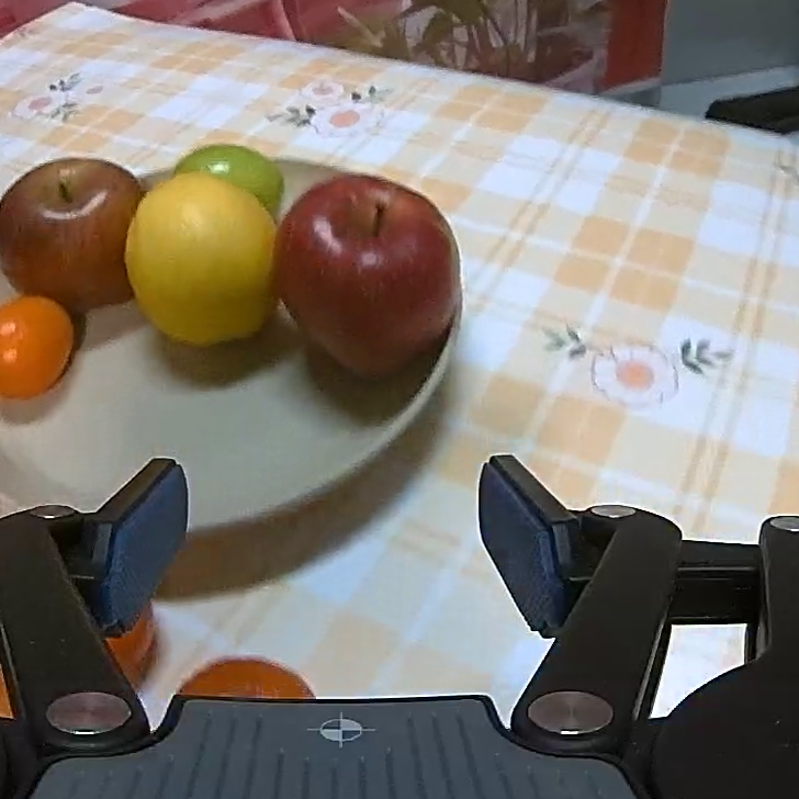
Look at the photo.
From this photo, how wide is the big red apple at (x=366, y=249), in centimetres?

About 5.8 centimetres.

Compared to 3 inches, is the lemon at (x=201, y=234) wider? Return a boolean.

False

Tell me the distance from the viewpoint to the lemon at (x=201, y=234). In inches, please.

About 10.9 inches.

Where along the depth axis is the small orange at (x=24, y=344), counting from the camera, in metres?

About 0.282 metres.

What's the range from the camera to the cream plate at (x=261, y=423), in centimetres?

About 27.4 centimetres.

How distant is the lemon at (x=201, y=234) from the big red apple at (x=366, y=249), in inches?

About 2.3 inches.

